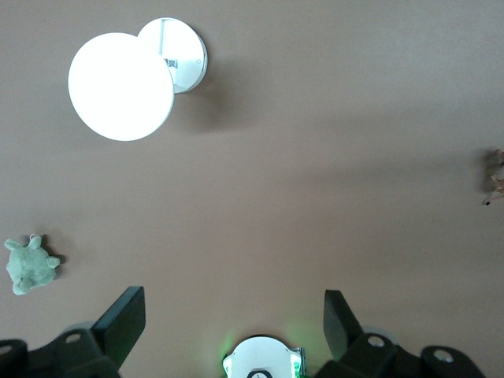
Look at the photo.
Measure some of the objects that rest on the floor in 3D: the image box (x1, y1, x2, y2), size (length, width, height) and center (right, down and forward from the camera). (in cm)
white round lamp: [69, 18, 207, 141]; [16.5, 11.6, 22.5]; [-14.0, -17.0, 44.4] cm

